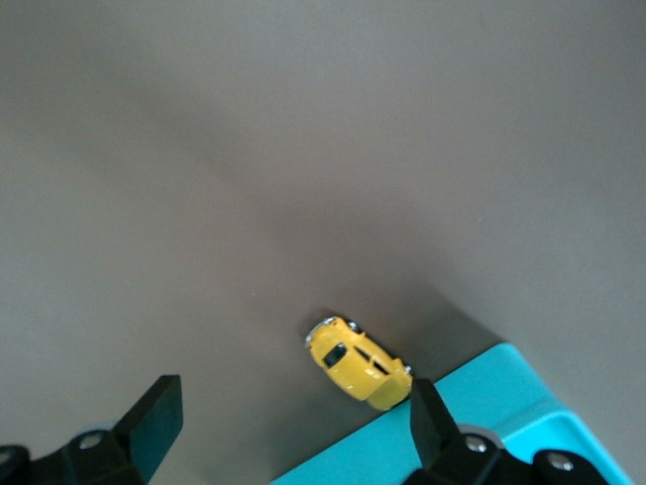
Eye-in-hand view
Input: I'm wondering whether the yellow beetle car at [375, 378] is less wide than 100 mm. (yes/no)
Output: Yes
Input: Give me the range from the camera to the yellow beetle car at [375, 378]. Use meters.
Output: 0.328 m
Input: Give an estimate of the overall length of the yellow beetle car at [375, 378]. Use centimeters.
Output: 10.6 cm
